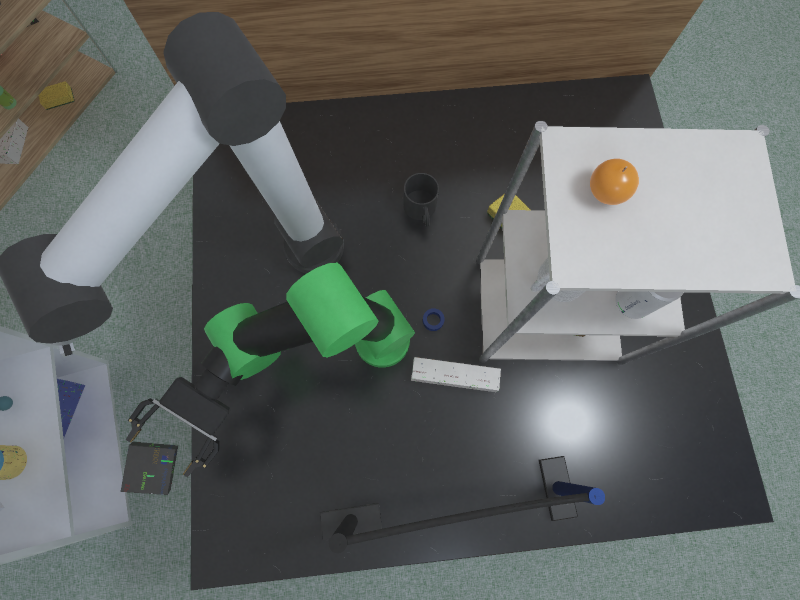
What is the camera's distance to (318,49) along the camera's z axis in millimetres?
1216

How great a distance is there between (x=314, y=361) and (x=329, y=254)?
0.247 metres

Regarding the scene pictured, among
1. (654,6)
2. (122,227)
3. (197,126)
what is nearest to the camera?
(197,126)

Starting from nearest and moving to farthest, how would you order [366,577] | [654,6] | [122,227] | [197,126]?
[197,126]
[122,227]
[654,6]
[366,577]

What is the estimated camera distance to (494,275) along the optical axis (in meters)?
1.246

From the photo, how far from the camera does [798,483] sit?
68.50 inches

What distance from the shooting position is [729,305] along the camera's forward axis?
1.908 metres

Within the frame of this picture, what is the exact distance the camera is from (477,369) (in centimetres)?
115.6

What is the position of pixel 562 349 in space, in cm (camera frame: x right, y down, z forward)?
(37.1, 11.3, 119.9)

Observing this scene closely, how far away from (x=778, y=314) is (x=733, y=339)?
20.3cm

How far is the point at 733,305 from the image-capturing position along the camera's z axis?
1.908m

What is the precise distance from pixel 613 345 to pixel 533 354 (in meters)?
0.187

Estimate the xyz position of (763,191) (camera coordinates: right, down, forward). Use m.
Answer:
(0.498, -0.149, 0.719)

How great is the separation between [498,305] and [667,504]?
0.554m

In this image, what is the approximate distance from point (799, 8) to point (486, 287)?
2238mm

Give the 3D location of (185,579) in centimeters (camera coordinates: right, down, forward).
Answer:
(-66.8, 87.1, 163.5)

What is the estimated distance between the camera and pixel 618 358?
1195 mm

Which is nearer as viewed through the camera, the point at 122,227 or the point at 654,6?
the point at 122,227

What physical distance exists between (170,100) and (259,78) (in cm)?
12.3

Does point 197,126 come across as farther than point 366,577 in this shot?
No

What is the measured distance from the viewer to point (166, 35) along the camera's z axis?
3.713 ft

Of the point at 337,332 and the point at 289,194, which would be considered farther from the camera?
the point at 289,194

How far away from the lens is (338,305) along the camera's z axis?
2.395ft
